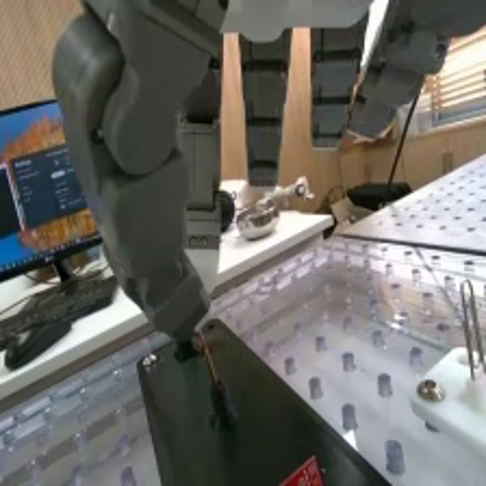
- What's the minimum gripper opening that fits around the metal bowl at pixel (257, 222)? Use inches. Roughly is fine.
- The physical width of the metal bowl at pixel (257, 222) comes out to 4 in.
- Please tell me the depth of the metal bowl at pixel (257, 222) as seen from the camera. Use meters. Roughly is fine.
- From the viewpoint of this photo, the metal bowl at pixel (257, 222) is 0.74 m away.
